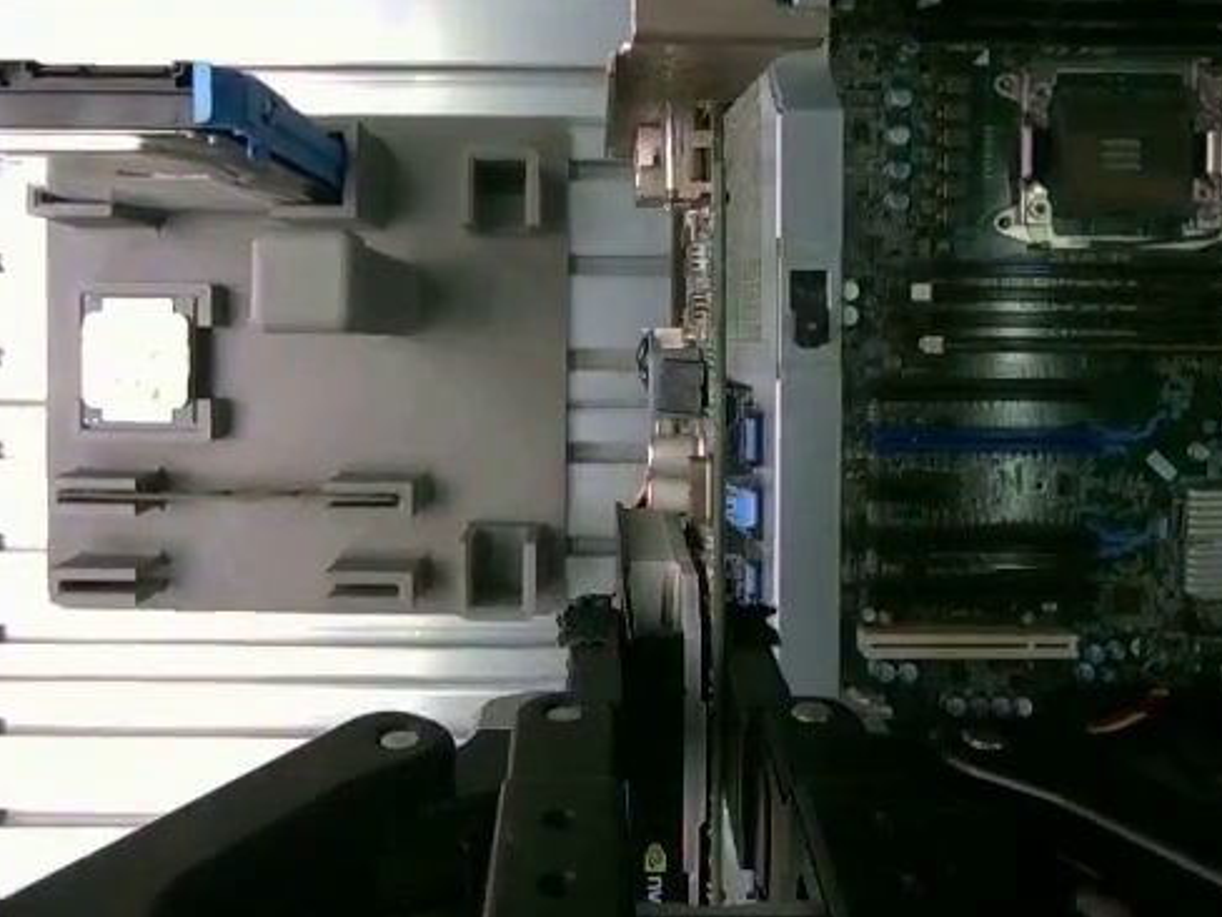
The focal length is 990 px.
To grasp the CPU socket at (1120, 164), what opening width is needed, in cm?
8.0 cm.
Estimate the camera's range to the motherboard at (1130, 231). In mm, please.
397 mm.
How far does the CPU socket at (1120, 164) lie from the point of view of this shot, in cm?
39.6 cm.
